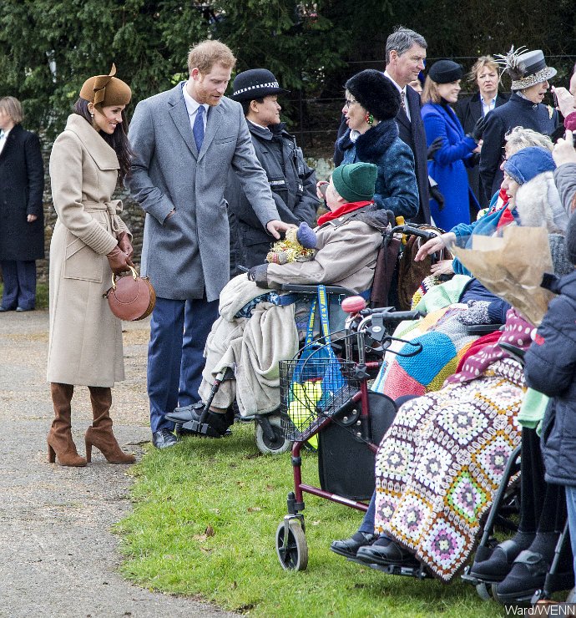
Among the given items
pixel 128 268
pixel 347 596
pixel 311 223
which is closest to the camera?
pixel 347 596

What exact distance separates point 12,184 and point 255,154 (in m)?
11.6

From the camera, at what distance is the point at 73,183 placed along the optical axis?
430 inches

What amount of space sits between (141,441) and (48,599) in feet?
16.0

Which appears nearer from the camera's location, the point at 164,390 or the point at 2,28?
the point at 164,390

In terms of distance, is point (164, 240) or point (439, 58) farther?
point (439, 58)

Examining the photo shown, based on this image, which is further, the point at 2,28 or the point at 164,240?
the point at 2,28

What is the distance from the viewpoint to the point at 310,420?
8.40 m

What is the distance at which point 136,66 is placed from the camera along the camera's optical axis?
24.2 meters

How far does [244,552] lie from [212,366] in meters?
3.16

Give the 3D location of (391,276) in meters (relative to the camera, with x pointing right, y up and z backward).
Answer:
(0.58, 0.19, -11.10)

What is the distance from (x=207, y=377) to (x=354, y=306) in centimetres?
344

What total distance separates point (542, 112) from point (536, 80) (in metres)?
0.32

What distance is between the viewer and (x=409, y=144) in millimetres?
14130

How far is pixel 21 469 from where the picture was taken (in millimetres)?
11434

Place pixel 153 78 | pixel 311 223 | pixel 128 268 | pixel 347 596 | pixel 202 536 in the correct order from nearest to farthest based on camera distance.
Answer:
1. pixel 347 596
2. pixel 202 536
3. pixel 128 268
4. pixel 311 223
5. pixel 153 78

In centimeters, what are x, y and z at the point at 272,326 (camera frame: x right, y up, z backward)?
(-9, -10, -1122)

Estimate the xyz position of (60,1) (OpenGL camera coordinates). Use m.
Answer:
(-2.76, 3.73, -23.76)

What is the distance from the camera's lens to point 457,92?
55.7 ft

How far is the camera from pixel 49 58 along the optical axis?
24978 mm

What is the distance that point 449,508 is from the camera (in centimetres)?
715

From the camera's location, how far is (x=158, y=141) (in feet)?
39.9

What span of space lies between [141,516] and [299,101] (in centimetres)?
1688
